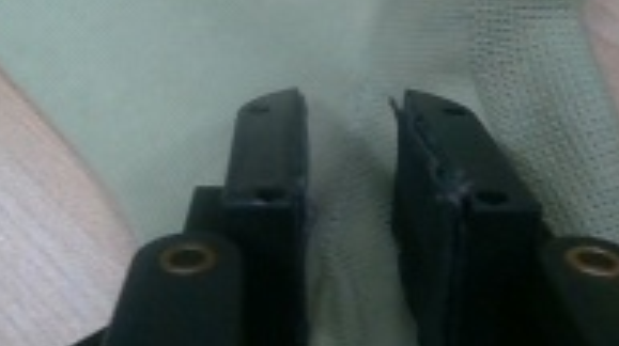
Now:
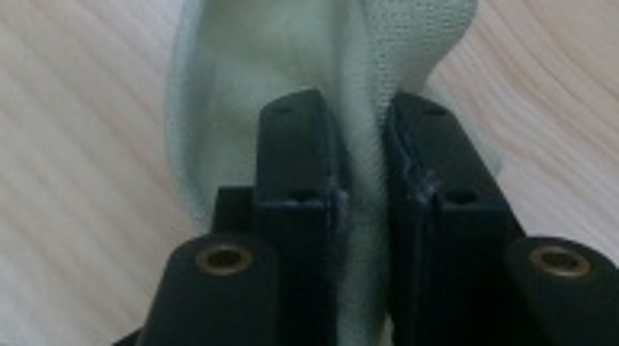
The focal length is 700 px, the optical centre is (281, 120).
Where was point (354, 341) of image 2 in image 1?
moved
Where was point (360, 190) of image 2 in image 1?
moved
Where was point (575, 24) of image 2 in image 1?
out of view
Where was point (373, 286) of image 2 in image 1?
moved
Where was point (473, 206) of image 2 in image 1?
on the gripper
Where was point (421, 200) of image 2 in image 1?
on the gripper
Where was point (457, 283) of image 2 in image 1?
on the gripper
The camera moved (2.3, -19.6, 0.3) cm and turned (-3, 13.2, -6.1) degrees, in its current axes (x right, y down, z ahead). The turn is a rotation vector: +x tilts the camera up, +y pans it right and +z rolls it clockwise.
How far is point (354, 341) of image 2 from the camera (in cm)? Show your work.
In image 1: it moved, so can't triangulate
Estimated depth ≈ 8.9 cm
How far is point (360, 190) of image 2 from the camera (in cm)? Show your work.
In image 1: it moved, so can't triangulate
Estimated depth ≈ 9.4 cm
